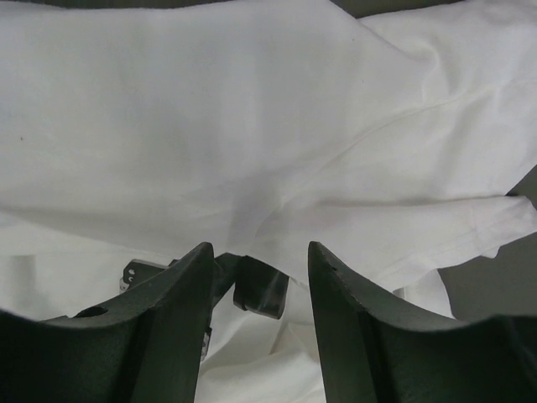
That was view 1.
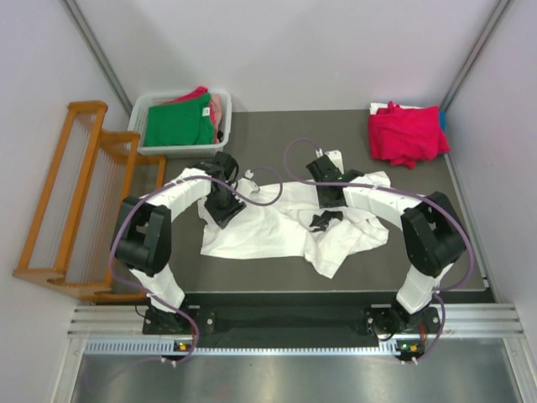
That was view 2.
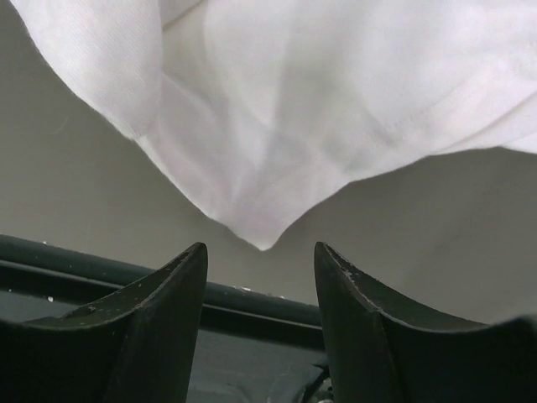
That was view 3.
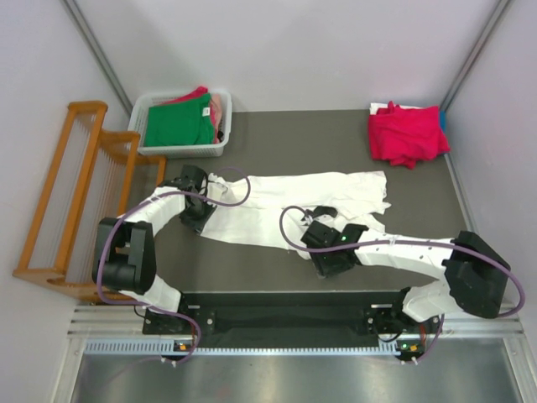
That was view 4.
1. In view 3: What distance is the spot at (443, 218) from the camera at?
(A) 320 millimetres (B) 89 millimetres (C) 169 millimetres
C
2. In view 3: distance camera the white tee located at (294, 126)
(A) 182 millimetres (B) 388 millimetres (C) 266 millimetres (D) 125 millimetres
D
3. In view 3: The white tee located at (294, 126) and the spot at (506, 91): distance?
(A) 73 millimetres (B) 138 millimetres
A
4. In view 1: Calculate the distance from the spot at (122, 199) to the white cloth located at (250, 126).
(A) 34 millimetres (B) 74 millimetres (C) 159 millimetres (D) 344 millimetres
B
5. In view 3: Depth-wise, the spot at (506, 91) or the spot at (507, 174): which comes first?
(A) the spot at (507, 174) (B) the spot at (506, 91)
B
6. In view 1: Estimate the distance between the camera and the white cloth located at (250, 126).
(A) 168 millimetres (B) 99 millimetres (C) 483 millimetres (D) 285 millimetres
A
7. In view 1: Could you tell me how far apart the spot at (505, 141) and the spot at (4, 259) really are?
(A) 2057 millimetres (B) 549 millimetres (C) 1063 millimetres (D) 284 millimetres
D
